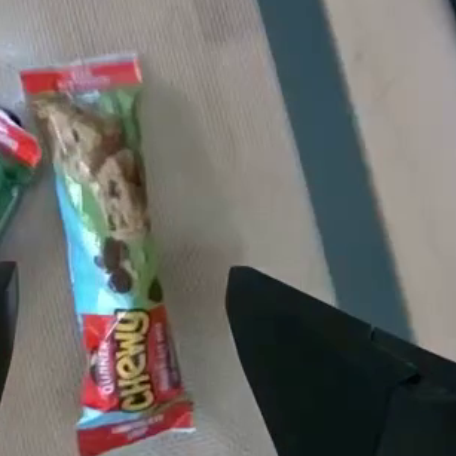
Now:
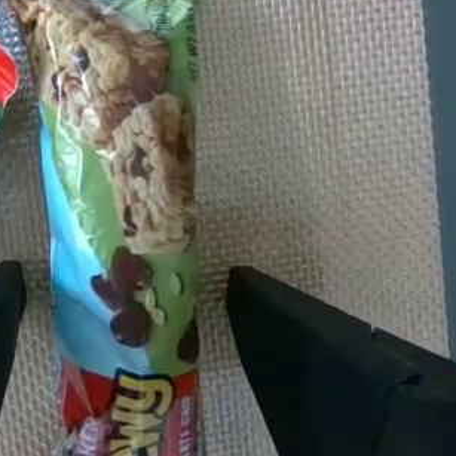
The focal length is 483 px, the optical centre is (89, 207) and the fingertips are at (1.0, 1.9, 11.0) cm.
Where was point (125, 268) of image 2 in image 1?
[112, 249]
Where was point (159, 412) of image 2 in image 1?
[143, 332]
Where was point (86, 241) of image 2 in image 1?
[89, 236]
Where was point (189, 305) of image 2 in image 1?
[150, 267]
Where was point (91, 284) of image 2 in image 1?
[94, 261]
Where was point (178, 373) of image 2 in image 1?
[151, 308]
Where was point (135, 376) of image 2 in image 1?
[126, 310]
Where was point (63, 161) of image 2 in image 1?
[70, 193]
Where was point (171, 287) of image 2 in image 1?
[140, 258]
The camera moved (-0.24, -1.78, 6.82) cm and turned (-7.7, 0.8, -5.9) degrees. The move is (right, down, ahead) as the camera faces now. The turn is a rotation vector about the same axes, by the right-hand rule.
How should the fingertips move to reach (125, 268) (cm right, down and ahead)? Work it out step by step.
In image 1: (112, 249)
Lens distortion: small
Without the rotation = (112, 249) rotated by (7.7, -0.8, 5.9) degrees = (104, 186)
Disparity in y = 186 - 268 = -82 px
Pixels from centre = 186 - 207 = -21 px
Depth = (focal length × move down - pixels from centre × move ahead) / disparity = (483 × (-1.78) - (-21) × 6.82) / (-82) = (-859.74 - (-143.22)) / (-82) = -716.52 / (-82) = 8.7 cm
Right of the camera = (x - centre x) × depth / focal length = (125 - 89) × 8.7 / 483 = 0.6 cm
Down from the camera = (y - centre y) × depth / focal length = (268 - 207) × 8.7 / 483 = 1.1 cm
Offset = (right, down, depth) - fingertips = (0.6, 1.1, 8.7) - (1.0, 1.9, 11.0) = (-0.4, -0.8, -2.3) cm
Is that point where the fingertips would close? maybe
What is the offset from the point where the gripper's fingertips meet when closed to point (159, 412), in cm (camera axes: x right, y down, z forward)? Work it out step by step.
In image 1: (143, 332)
Lens distortion: small
Without the rotation = (143, 332) rotated by (7.7, -0.8, 5.9) degrees = (125, 269)
Disparity in y = 269 - 412 = -143 px
Pixels from centre = 269 - 207 = 62 px
Depth = (focal length × move down - pixels from centre × move ahead) / disparity = (483 × (-1.78) - 62 × 6.82) / (-143) = (-859.74 - 422.84) / (-143) = -1282.58 / (-143) = 9.0 cm
Right of the camera = (x - centre x) × depth / focal length = (159 - 89) × 9.0 / 483 = 1.3 cm
Down from the camera = (y - centre y) × depth / focal length = (412 - 207) × 9.0 / 483 = 3.8 cm
Offset = (right, down, depth) - fingertips = (1.3, 3.8, 9.0) - (1.0, 1.9, 11.0) = (0.3, 1.9, -2.0) cm
Is that point where the fingertips would close? maybe
